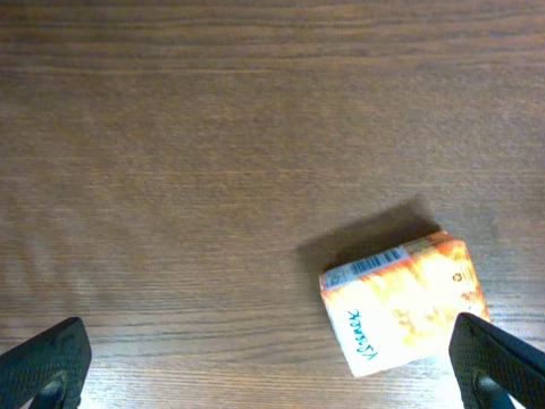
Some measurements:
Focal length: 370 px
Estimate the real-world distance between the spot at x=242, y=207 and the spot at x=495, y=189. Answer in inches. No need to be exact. Around 5 in.
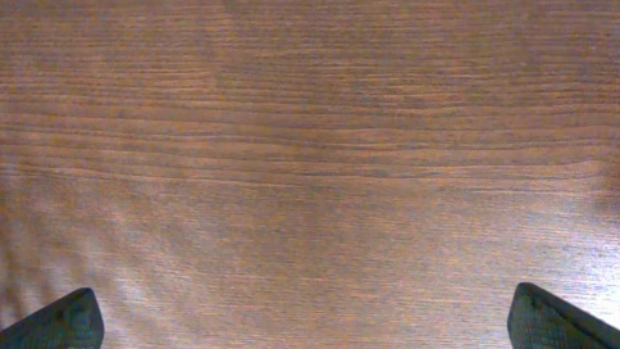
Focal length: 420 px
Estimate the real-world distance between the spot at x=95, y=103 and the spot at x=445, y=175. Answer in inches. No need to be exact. Around 8 in.
